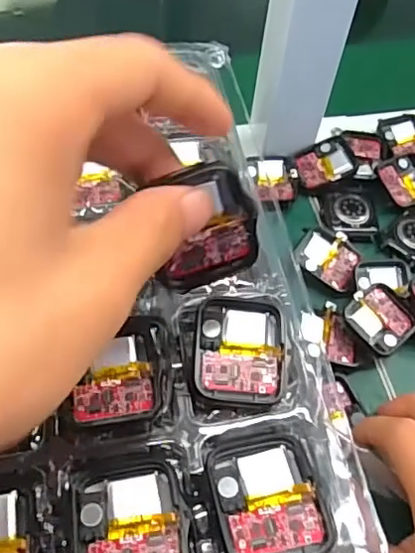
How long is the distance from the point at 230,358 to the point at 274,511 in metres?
0.06

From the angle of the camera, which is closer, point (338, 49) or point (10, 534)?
point (10, 534)

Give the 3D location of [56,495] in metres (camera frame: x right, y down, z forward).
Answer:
(-0.052, 0.075, 0.192)

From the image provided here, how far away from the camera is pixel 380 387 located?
330 millimetres

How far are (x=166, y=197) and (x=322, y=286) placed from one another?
21.0 cm

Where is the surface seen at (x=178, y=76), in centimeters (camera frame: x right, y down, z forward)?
(-0.8, -5.5, 15.3)

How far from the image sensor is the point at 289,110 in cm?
38.7

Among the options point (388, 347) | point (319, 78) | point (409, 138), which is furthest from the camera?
point (409, 138)

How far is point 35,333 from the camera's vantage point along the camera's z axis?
11.4 centimetres

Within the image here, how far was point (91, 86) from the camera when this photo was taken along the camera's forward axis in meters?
0.13

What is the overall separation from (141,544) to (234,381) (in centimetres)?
6.7

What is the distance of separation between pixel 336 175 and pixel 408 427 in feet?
0.64

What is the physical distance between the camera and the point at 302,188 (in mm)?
402

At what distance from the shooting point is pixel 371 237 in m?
0.38

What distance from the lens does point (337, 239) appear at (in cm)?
37.1

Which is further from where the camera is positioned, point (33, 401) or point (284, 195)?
point (284, 195)

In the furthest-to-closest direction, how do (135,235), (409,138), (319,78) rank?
1. (409,138)
2. (319,78)
3. (135,235)

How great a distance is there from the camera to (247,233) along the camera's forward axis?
7.59 inches

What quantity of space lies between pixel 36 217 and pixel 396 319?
0.27 m

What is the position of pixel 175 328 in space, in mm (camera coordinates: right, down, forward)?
(-13, 21, 231)

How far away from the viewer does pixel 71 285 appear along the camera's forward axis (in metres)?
0.12

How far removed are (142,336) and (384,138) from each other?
0.29 m

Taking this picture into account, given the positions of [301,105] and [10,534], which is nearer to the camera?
[10,534]
